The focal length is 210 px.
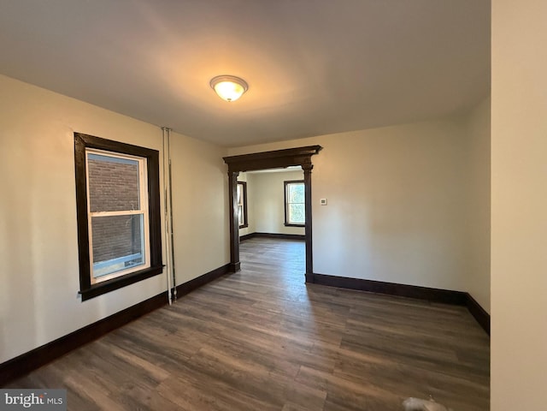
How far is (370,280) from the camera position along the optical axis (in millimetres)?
3318

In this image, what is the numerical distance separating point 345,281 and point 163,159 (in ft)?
10.9

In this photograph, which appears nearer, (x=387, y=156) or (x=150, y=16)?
(x=150, y=16)

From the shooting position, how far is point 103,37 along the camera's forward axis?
133 centimetres

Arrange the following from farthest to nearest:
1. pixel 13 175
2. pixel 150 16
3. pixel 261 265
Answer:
1. pixel 261 265
2. pixel 13 175
3. pixel 150 16

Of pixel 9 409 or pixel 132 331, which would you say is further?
pixel 132 331

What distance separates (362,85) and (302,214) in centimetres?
609

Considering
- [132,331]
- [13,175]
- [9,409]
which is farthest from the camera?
[132,331]

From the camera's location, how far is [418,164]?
302 centimetres

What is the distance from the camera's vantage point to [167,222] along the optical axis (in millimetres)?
3100

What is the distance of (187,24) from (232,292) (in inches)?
128

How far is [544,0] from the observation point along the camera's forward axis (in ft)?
1.72

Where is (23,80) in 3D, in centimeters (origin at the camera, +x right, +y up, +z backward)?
(-210, 105, -180)

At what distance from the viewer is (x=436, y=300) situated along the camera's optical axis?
2.96 meters

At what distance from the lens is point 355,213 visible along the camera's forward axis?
11.2ft

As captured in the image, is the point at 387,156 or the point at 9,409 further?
the point at 387,156

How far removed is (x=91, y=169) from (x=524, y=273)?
10.9ft

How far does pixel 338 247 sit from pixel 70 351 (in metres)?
3.44

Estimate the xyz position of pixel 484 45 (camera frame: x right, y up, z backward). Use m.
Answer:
(1.42, 1.08, -1.45)

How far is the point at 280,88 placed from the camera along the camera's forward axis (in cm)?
200

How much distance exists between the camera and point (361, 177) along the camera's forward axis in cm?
335

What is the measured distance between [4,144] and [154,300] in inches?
87.0

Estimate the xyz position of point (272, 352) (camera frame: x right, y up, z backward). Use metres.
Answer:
(-0.01, -1.40, -2.05)
